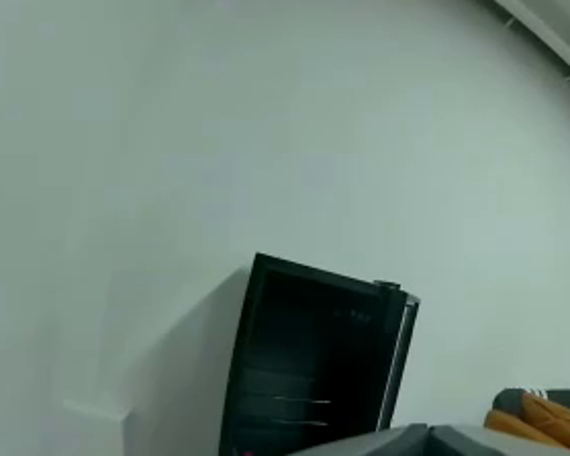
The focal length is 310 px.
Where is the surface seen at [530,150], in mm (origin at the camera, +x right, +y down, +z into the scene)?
(1215, -476, 1265)

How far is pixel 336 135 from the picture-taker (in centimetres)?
119.6

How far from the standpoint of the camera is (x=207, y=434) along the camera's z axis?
1.079 m

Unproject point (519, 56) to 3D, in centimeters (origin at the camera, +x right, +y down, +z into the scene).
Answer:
(118.4, -106.0, 132.2)

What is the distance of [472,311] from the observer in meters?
1.170

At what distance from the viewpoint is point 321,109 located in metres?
1.200

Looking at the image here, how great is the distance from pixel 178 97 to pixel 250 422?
114.0 centimetres

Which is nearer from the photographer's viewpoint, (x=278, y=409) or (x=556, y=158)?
(x=278, y=409)

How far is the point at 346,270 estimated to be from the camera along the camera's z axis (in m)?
1.155

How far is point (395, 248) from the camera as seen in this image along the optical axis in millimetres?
1174

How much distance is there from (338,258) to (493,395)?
1068 millimetres

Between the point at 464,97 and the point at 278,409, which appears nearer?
the point at 278,409

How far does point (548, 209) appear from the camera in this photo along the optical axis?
124.7 centimetres

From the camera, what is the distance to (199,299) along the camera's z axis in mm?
1119

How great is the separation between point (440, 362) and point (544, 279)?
2.562 ft

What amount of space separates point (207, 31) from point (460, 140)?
1.125 metres

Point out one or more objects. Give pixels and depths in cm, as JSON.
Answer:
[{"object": "fridge", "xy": [313, 367], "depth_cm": 104.6}]
